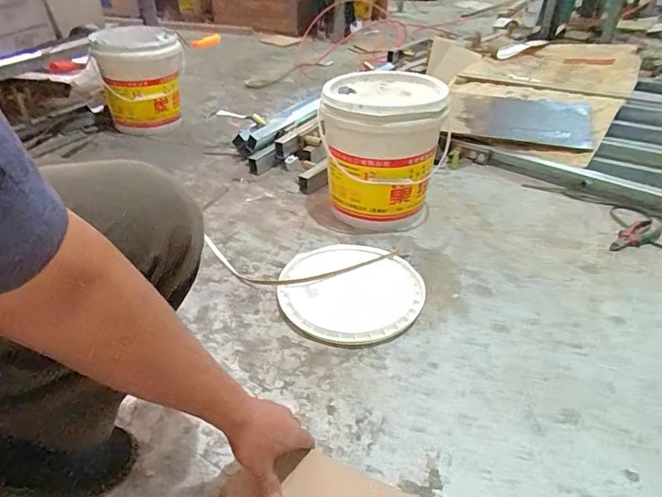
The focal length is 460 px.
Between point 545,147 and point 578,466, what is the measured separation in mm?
934

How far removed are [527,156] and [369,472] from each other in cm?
103.3

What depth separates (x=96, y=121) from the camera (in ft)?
5.511

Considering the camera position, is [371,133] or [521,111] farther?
[521,111]

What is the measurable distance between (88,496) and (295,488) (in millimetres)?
268

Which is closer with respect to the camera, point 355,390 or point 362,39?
point 355,390

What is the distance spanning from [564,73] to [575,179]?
2.274ft

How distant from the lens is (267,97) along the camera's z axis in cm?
196.0

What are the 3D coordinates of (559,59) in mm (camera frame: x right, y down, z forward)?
(844, -702, 1749)

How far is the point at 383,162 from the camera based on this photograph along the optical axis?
0.983m

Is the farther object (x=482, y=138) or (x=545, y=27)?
(x=545, y=27)

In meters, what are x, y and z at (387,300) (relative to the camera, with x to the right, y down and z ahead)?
(0.102, 0.095, 0.852)

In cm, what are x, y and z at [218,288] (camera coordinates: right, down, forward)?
(-22.4, 8.0, 91.3)

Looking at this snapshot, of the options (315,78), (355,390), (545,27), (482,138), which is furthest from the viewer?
(545,27)

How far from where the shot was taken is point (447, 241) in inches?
41.88

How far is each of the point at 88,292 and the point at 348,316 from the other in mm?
562

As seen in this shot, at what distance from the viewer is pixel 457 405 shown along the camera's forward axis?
27.59 inches

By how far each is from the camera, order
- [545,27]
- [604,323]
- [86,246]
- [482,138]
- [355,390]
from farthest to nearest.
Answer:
[545,27]
[482,138]
[604,323]
[355,390]
[86,246]

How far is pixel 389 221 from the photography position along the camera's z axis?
108.3cm

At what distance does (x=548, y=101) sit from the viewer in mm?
1460

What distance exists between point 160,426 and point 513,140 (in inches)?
46.55

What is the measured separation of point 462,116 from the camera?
1.408 m

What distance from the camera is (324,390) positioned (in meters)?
0.718
